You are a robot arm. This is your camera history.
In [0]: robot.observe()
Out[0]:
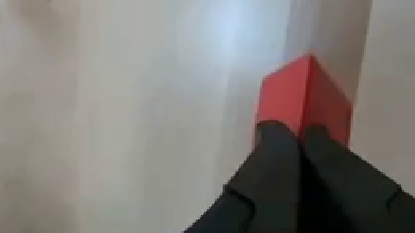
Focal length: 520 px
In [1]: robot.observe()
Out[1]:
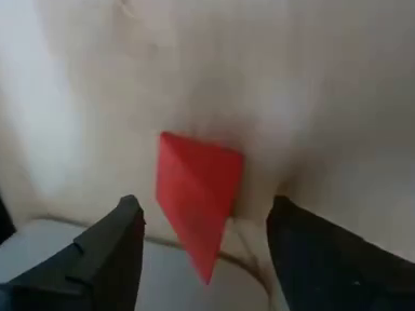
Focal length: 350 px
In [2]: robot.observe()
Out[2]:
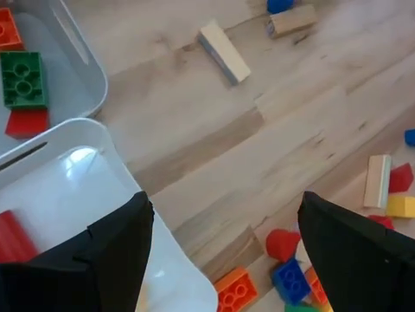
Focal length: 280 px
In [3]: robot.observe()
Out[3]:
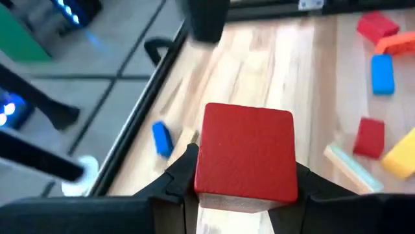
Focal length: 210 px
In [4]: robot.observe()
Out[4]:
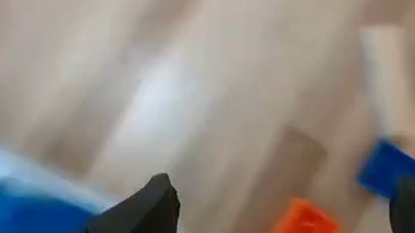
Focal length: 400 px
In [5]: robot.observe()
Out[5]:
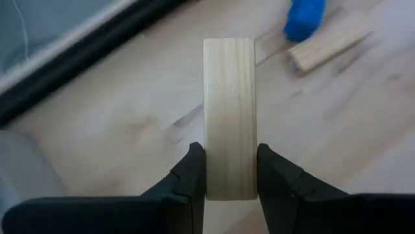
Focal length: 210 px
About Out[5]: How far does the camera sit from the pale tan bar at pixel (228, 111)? Depth: 3.8 inches.
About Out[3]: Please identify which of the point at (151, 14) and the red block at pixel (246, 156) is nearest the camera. Pretty sure it's the red block at pixel (246, 156).
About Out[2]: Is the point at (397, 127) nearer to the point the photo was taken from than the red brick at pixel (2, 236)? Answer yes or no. no
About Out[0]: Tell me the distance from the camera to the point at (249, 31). It's roughly 6.9 inches from the lens.
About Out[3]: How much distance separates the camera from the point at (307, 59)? Estimated at 16.2 inches.
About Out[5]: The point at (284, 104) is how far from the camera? It's roughly 7.6 inches from the lens.
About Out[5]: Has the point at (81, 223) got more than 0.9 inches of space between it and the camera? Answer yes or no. yes
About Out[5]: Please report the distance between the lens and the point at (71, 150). It's about 7.7 inches away.
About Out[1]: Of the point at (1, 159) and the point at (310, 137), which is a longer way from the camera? I think the point at (1, 159).
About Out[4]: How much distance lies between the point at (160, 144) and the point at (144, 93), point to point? 1.3 inches or so.
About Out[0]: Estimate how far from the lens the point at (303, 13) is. Its depth is about 6.7 inches.
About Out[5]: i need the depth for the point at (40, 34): The camera is 8.4 inches from the point at (40, 34).
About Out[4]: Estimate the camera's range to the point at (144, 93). It's about 10.3 inches away.
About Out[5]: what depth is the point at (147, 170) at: It's 7.5 inches away.
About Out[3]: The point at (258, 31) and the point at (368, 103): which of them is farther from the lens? Farther: the point at (258, 31)
